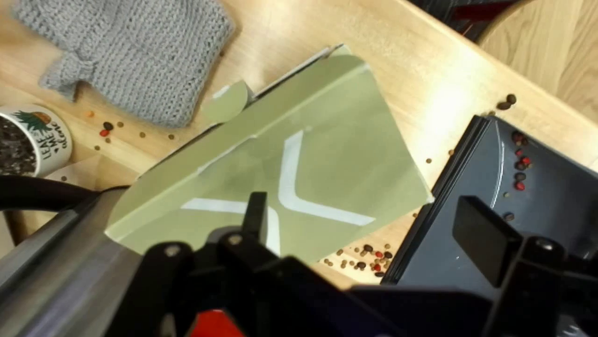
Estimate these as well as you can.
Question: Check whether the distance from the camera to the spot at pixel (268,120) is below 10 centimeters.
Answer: no

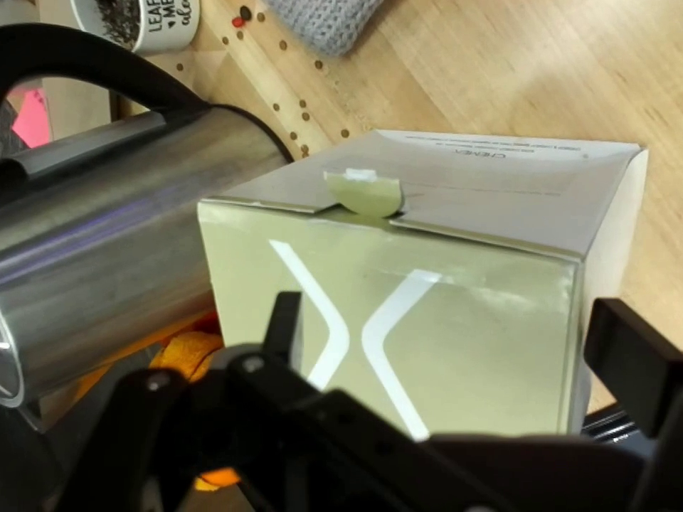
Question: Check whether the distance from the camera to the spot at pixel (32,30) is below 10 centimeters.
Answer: no

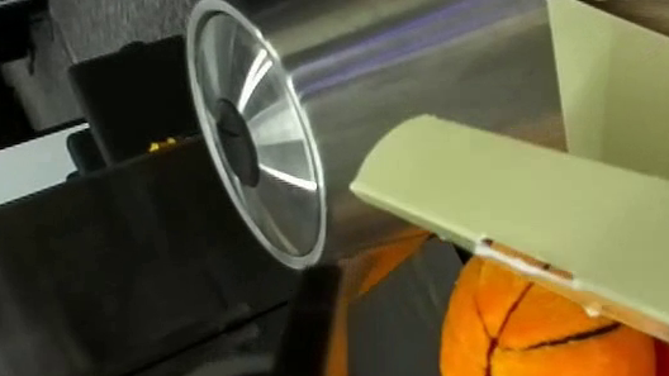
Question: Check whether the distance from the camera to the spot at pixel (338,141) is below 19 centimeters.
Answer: no

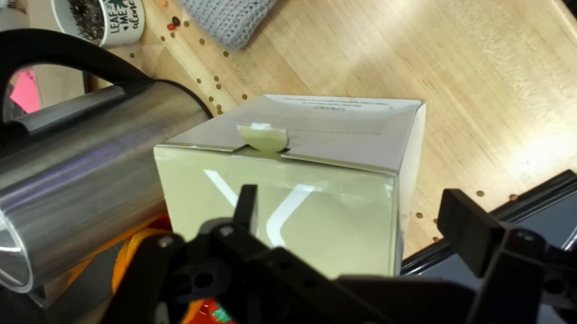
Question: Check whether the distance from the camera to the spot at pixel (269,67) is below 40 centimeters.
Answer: yes

